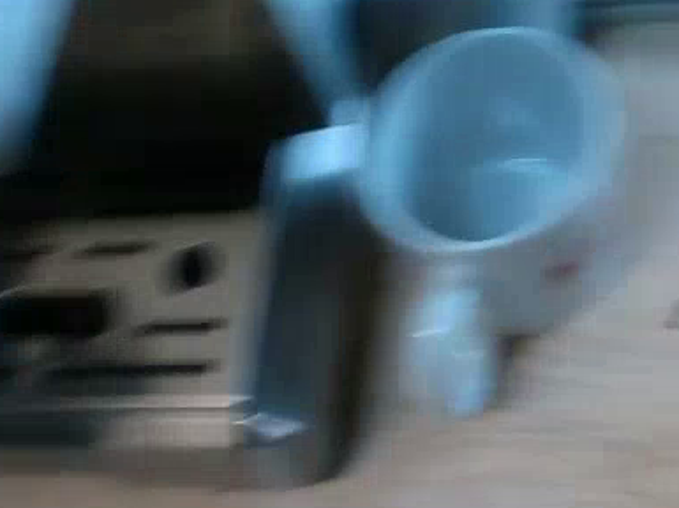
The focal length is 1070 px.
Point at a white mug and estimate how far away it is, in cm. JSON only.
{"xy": [491, 170], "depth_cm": 42.9}
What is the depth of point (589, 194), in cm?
35.4
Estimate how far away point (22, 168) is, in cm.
45.0
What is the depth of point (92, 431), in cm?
41.2
